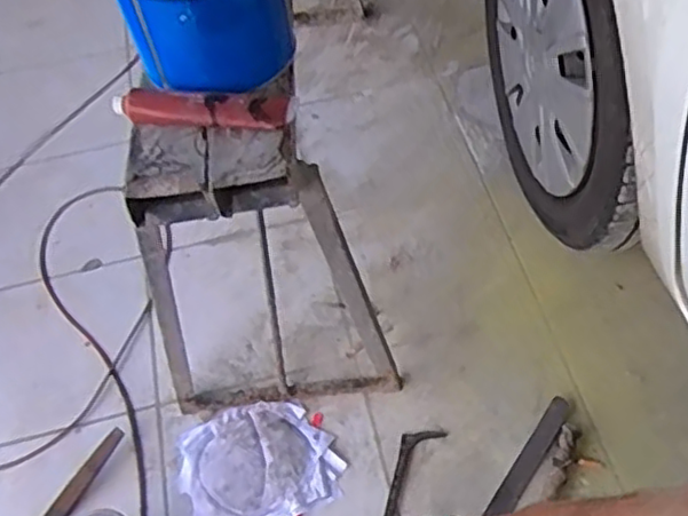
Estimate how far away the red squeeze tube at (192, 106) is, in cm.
72.1
